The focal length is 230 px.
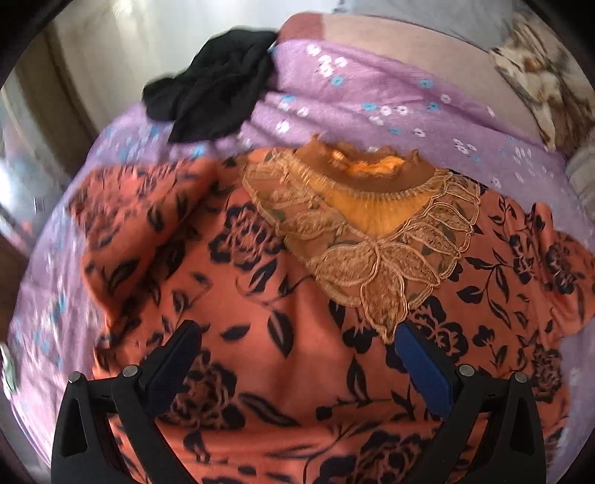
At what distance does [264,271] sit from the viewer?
0.555 feet

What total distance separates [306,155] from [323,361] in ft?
0.676

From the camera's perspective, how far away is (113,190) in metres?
0.265

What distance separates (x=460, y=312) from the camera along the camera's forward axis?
145 mm

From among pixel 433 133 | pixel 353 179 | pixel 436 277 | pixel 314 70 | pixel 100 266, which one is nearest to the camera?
pixel 100 266

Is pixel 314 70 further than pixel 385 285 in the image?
Yes

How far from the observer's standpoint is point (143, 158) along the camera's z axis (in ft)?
0.984

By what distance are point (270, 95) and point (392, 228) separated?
33.1 centimetres

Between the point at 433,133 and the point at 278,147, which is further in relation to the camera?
the point at 433,133

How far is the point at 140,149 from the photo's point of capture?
1.044 ft

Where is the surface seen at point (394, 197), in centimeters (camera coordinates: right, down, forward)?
(9.6, -5.7, 20.5)

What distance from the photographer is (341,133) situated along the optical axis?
28.4 centimetres

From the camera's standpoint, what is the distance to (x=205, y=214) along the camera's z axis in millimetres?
206

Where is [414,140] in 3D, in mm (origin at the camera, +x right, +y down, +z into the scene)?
(176, -173, 278)

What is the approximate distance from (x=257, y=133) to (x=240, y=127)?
0.039 m

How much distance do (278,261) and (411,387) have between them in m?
0.133

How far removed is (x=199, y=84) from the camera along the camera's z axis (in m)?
0.286

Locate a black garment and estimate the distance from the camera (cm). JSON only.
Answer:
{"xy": [216, 97], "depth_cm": 30.2}
